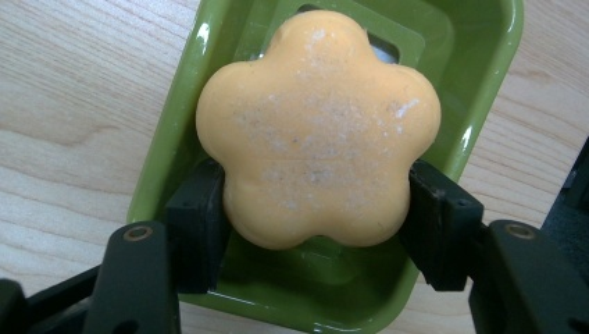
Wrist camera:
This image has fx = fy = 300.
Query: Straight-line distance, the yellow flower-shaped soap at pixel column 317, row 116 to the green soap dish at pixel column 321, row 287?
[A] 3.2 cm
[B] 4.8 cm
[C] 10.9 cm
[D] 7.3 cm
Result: D
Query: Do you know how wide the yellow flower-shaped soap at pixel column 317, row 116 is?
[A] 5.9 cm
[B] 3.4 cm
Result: A
